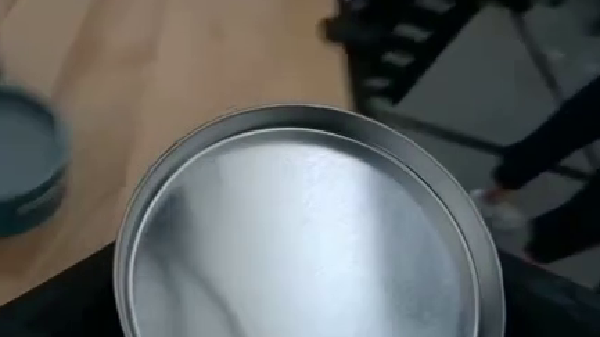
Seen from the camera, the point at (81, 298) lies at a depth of 6.6 cm.
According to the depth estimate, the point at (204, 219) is 9.1 cm from the camera.
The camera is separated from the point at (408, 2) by 56.8 cm.
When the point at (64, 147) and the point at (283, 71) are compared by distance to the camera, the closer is the point at (64, 147).
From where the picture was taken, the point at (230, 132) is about 9.8 cm away.
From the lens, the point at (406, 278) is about 9.4 cm away.
